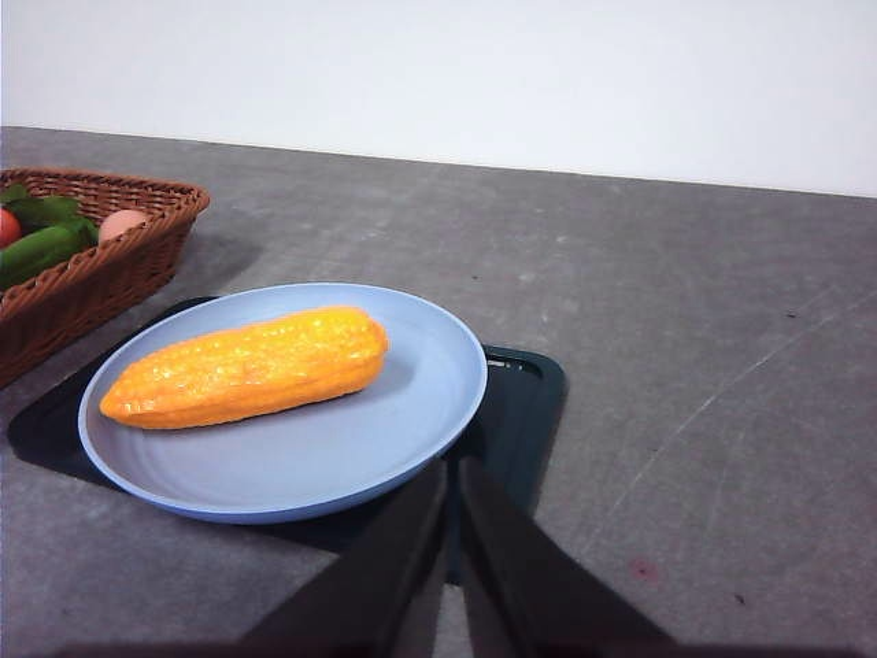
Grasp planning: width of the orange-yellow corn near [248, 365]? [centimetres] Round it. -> 5 centimetres.
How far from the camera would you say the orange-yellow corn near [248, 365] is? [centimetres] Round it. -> 30 centimetres.
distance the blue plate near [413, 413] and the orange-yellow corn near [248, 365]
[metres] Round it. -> 0.09 metres.
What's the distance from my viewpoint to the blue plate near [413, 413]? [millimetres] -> 323 millimetres.
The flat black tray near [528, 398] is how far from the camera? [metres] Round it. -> 0.34 metres.
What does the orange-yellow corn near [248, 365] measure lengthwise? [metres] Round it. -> 0.14 metres.
